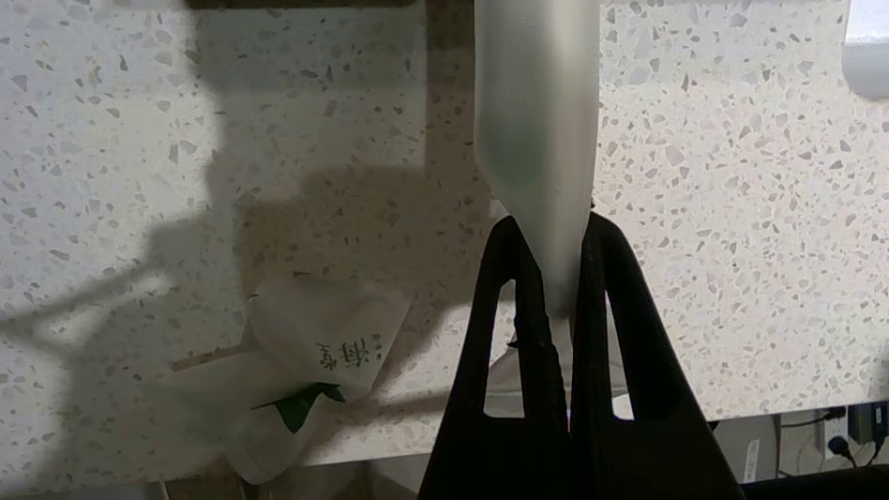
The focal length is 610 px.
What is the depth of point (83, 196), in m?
0.19
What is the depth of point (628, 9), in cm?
19.3
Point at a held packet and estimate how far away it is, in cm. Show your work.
Position in the image: (537, 83)
Endpoints: (474, 133), (597, 133)
Apparent size = 597 - 474 = 123 px
Actual size: about 2.4 cm
Distance from the camera = focal length * actual size / apparent size = 610 * 2.4 / 123 = 11.9 cm
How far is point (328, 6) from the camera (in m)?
0.18
